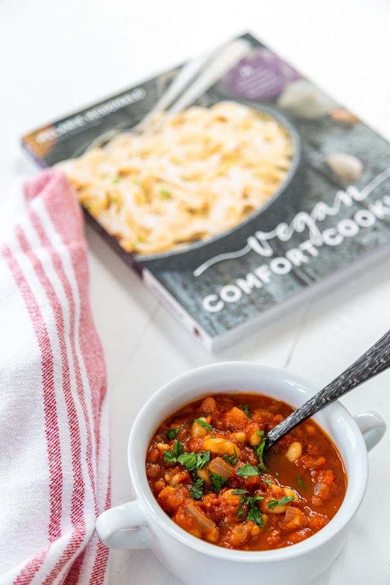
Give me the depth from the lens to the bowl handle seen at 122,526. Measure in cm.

58.0

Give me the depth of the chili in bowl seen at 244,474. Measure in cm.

59.2

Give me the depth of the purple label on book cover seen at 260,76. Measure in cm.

85.7

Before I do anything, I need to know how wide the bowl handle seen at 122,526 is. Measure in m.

0.024

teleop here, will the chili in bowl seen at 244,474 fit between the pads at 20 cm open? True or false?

true

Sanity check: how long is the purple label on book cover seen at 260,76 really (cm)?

5.0

